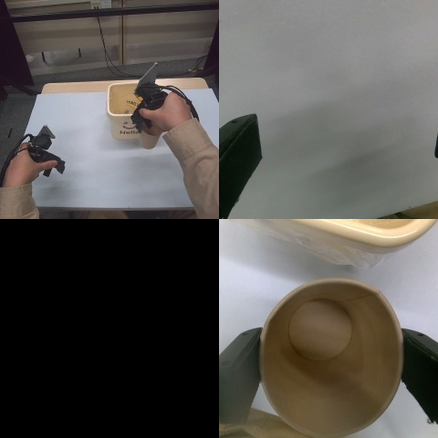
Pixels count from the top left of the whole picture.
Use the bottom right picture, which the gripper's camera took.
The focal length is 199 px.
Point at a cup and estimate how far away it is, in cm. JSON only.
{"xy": [328, 356], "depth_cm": 16.8}
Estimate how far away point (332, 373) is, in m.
0.141
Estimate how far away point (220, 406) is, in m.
0.067
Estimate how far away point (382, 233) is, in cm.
10.1
